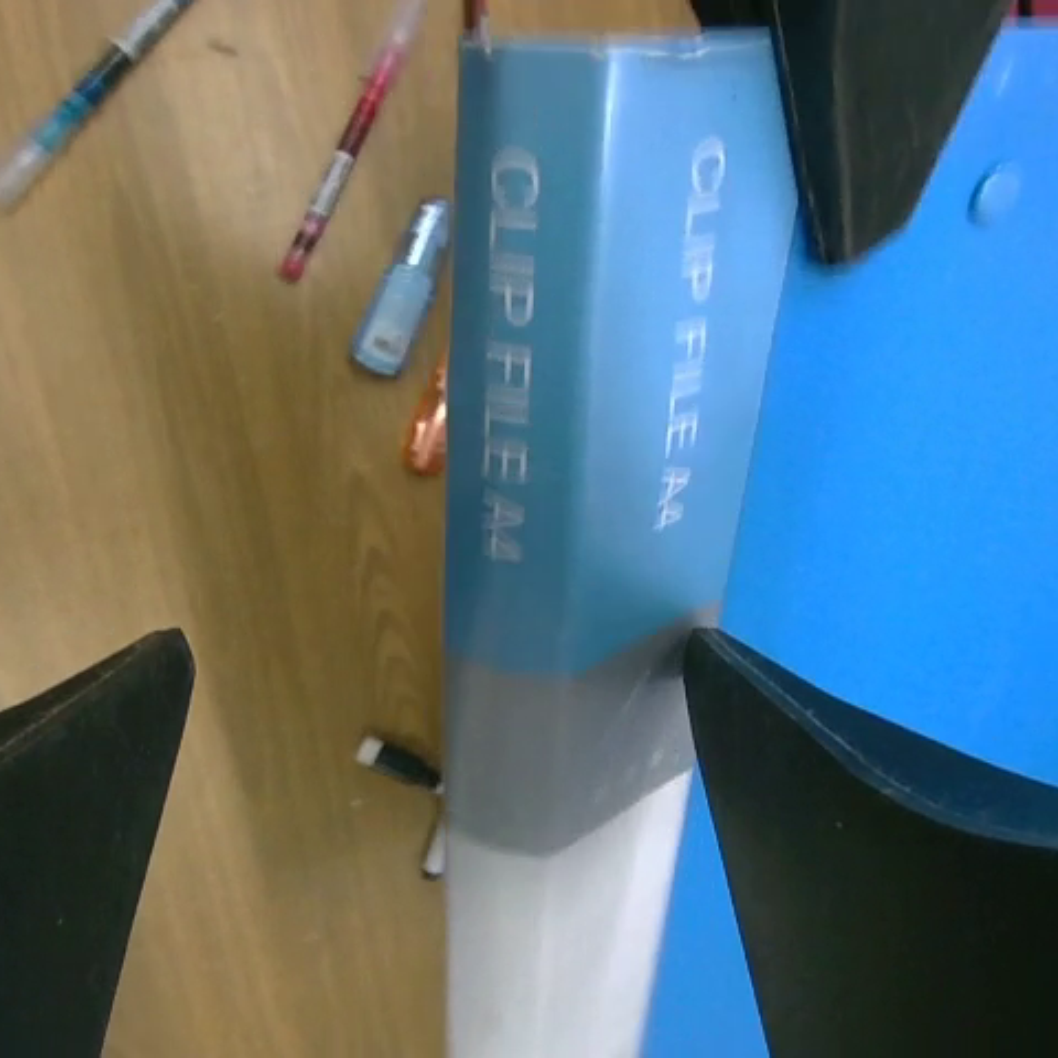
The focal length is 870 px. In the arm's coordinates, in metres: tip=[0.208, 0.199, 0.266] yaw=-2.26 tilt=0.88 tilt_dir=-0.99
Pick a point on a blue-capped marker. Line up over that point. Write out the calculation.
Blue-capped marker: pixel (9, 181)
Where the gripper would land: (433, 648)
Gap right in the picture ≈ -0.100 m
Gap up in the picture ≈ 0.155 m
Picture right, in the arm's axes = (cos(yaw), sin(yaw)) = (cos(-2.26), sin(-2.26)) = (-0.636, -0.772)
Picture up, in the arm's axes = (-sin(yaw), cos(yaw)) = (0.772, -0.636)
Move = gap right × picture right + gap up × picture up = -0.100 × (-0.636, -0.772) + 0.155 × (0.772, -0.636) = (0.183, -0.021) m
Target = tip + move = (0.208, 0.199) + (0.183, -0.021) = (0.391, 0.178) m
Length of the move = √(0.183² + (-0.021)²) = 0.184 m
Lined up before the move (within 0.02 m)? 0.184 ≥ 0.02, so no
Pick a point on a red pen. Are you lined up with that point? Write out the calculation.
Red pen: pixel (382, 78)
Where the gripper would land: (433, 648)
Gap right in the picture ≈ 0.055 m (as if seen from straight overhead; perspective puts the point's pixel left of the landing spot)
Gap up in the picture ≈ 0.216 m
Picture right, in the arm's axes = (cos(yaw), sin(yaw)) = (cos(-2.26), sin(-2.26)) = (-0.636, -0.772)
Picture up, in the arm's axes = (-sin(yaw), cos(yaw)) = (0.772, -0.636)
Move = gap right × picture right + gap up × picture up = 0.055 × (-0.636, -0.772) + 0.216 × (0.772, -0.636) = (0.132, -0.180) m
Target = tip + move = (0.208, 0.199) + (0.132, -0.180) = (0.340, 0.019) m
Length of the move = √(0.132² + (-0.180)²) = 0.223 m
Lined up (within 0.02 m)? 0.223 ≥ 0.02, so no
